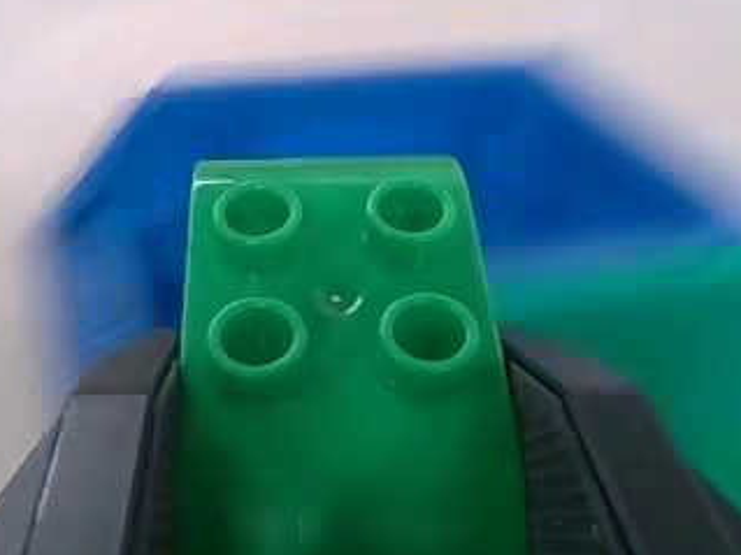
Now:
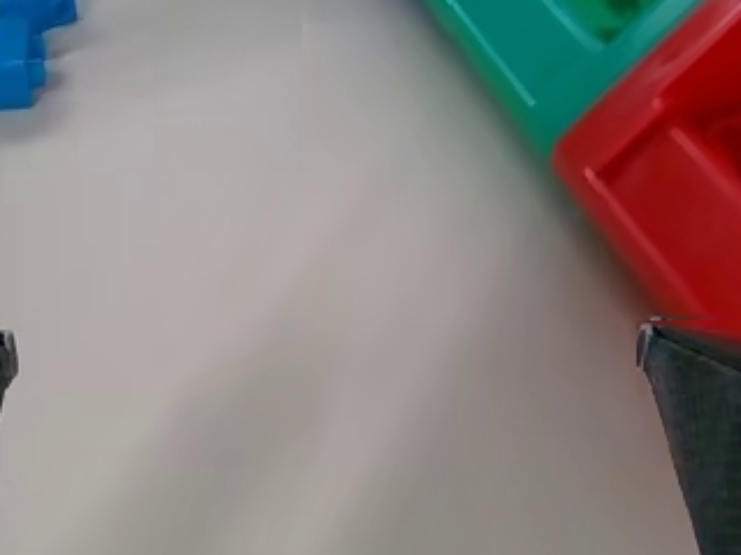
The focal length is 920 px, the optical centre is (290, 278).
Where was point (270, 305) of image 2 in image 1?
out of view
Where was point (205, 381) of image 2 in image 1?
out of view
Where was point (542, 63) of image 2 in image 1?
out of view
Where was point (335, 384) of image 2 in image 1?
out of view
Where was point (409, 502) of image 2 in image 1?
out of view
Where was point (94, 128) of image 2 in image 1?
out of view
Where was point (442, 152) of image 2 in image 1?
out of view
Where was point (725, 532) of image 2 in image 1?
on the gripper
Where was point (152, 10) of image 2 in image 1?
out of view
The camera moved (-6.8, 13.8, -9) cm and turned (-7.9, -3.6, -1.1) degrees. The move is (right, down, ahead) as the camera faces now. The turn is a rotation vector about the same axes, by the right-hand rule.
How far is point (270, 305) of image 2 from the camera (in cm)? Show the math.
In image 1: out of view, so can't triangulate
Depth ~ 21.2 cm
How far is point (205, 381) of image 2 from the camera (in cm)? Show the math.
In image 1: out of view, so can't triangulate
Depth ~ 19.5 cm
